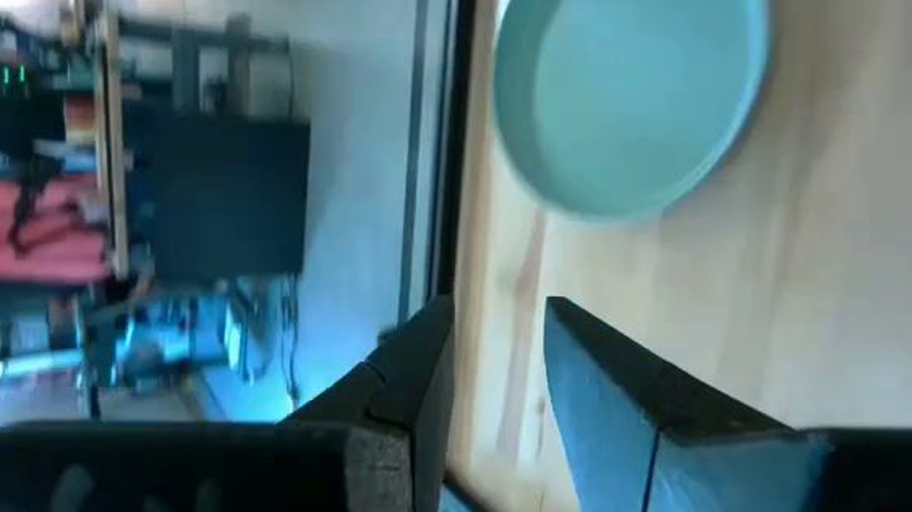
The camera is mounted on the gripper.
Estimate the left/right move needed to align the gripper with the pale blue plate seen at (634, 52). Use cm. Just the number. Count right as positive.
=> +9.5
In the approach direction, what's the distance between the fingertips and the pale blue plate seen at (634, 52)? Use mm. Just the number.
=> 236
